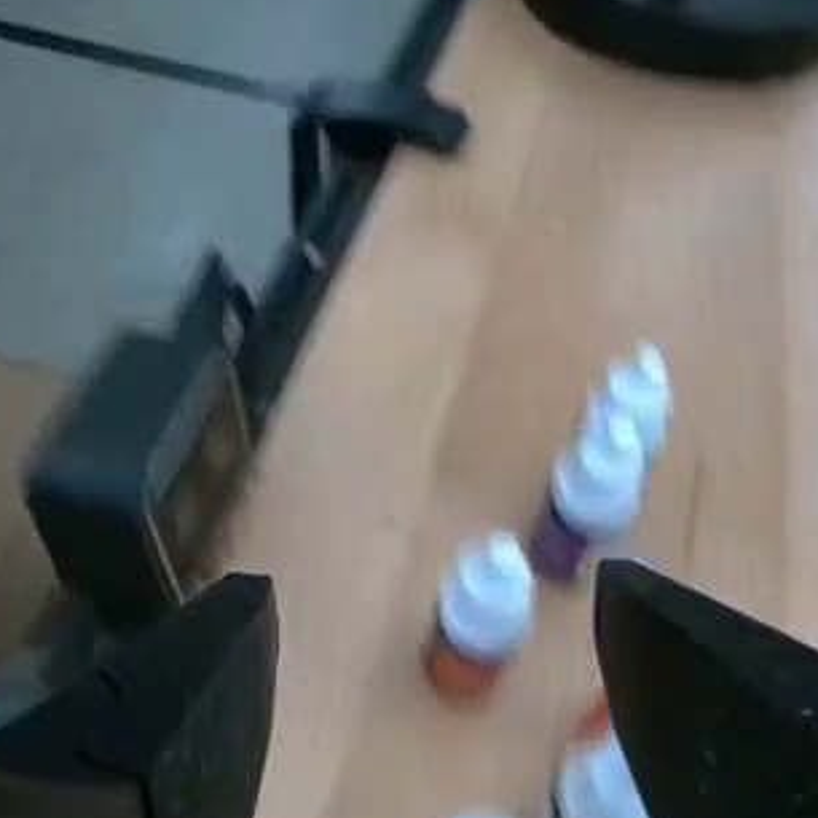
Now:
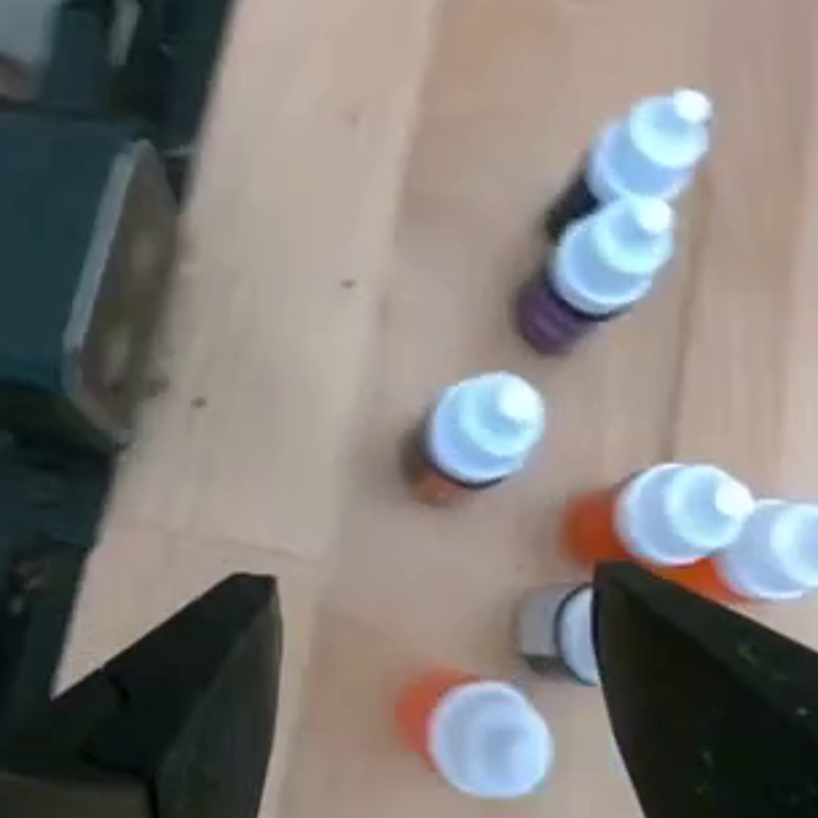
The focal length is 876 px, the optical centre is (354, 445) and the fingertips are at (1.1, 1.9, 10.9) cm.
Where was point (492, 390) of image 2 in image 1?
[492, 542]
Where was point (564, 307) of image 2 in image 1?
[566, 530]
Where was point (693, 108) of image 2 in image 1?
[653, 364]
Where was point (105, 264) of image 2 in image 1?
[188, 430]
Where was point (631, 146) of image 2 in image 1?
[610, 393]
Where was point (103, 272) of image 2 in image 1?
[186, 434]
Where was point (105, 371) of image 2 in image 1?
[176, 532]
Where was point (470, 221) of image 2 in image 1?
[494, 481]
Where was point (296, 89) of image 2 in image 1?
[358, 378]
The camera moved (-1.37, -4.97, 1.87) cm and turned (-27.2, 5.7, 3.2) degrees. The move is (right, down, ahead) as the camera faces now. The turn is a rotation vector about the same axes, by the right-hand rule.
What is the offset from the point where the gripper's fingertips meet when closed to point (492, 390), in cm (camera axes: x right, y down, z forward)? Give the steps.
Same point in image 1: (492, 542)
Lens distortion: small
With the camera's turn undone = (492, 542) rotated by (27.2, -5.7, -3.2) degrees = (401, 106)
Disparity in y = 106 − 390 = -284 px
Pixels from centre = 106 − 445 = -339 px
Depth = (focal length × move down − pixels from centre × move ahead) / disparity = (876 × (-4.97) − (-339) × 1.87) / (-284) = (-4353.72 − (-633.93)) / (-284) = -3719.79 / (-284) = 13.1 cm
Right of the camera = (x − centre x) × depth / focal length = (492 − 354) × 13.1 / 876 = 2.1 cm
Down from the camera = (y − centre y) × depth / focal length = (390 − 445) × 13.1 / 876 = -0.8 cm
Offset = (right, down, depth) − fingertips = (2.1, -0.8, 13.1) − (1.1, 1.9, 10.9) = (1.0, -2.7, 2.2) cm
Between the fingers? no
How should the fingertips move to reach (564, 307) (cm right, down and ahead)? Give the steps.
Same point in image 1: (566, 530)
Lens distortion: small
With the camera's turn undone = (566, 530) rotated by (27.2, -5.7, -3.2) degrees = (478, 89)
Disparity in y = 89 − 307 = -218 px
Pixels from centre = 89 − 445 = -356 px
Depth = (focal length × move down − pixels from centre × move ahead) / disparity = (876 × (-4.97) − (-356) × 1.87) / (-218) = (-4353.72 − (-665.72)) / (-218) = -3688 / (-218) = 16.9 cm
Right of the camera = (x − centre x) × depth / focal length = (564 − 354) × 16.9 / 876 = 4.1 cm
Down from the camera = (y − centre y) × depth / focal length = (307 − 445) × 16.9 / 876 = -2.7 cm
Offset = (right, down, depth) − fingertips = (4.1, -2.7, 16.9) − (1.1, 1.9, 10.9) = (3.0, -4.6, 6.0) cm
Between the fingers? no
